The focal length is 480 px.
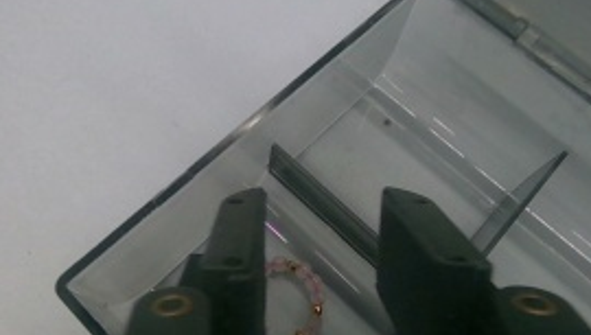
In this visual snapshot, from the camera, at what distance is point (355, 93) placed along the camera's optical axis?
0.514ft

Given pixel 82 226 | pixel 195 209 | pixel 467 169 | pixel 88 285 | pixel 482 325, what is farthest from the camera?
pixel 467 169

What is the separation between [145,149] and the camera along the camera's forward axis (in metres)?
0.152

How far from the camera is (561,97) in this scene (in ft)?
0.444

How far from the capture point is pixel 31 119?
0.152m

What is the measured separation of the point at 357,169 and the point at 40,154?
101 mm

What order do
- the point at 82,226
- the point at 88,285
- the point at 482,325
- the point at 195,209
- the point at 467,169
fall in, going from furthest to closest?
the point at 467,169
the point at 82,226
the point at 195,209
the point at 88,285
the point at 482,325

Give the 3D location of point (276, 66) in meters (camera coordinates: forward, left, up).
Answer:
(0.172, 0.007, 0.036)

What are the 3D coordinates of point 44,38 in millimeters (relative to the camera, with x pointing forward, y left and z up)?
(166, 89, 46)

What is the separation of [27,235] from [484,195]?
0.143m

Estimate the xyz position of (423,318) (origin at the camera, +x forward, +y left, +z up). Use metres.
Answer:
(0.070, -0.019, -0.022)

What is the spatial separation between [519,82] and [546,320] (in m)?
0.098

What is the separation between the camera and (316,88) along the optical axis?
12.5 cm

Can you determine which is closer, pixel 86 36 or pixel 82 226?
pixel 82 226

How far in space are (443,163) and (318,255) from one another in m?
0.053

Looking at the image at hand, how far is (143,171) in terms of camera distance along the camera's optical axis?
0.149m

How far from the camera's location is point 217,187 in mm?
119

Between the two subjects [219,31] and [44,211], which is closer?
[44,211]

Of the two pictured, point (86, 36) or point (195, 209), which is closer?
point (195, 209)

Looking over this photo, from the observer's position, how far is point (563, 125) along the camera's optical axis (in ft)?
0.479

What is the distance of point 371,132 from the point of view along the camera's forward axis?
162 millimetres

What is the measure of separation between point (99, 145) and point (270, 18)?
3.08 inches

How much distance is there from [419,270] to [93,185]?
0.110 meters
